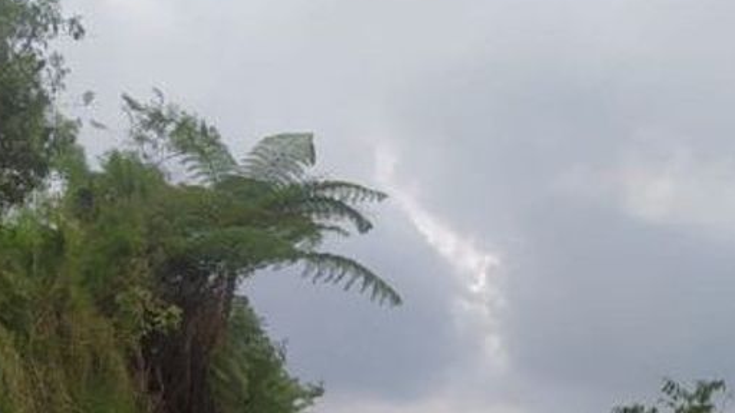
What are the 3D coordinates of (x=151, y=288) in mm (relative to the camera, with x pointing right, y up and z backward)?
(-2884, -1103, -19719)

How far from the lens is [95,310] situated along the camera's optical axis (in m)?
18.0

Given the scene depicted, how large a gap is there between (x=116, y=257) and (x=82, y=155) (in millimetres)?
1767

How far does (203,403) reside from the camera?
2170 centimetres

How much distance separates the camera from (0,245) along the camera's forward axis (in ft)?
49.5

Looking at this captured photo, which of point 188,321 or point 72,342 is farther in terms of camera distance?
point 188,321

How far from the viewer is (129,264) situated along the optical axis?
18.9 metres

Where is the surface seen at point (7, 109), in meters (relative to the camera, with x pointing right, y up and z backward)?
(-2.39, 0.64, -9.87)

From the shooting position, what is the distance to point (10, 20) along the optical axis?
9.83 m

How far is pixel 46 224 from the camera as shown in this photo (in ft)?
58.3

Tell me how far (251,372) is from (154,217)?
18.9ft

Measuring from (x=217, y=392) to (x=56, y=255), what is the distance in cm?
545

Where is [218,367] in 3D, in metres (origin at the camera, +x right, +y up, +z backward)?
(-2.27, -2.47, -22.53)

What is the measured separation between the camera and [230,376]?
75.2ft

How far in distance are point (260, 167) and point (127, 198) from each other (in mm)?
2138

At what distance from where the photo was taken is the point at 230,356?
22.9 m

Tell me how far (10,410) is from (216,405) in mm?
8914

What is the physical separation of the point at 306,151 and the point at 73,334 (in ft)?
17.7

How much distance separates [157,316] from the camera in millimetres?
19312

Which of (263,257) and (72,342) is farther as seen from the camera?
(263,257)
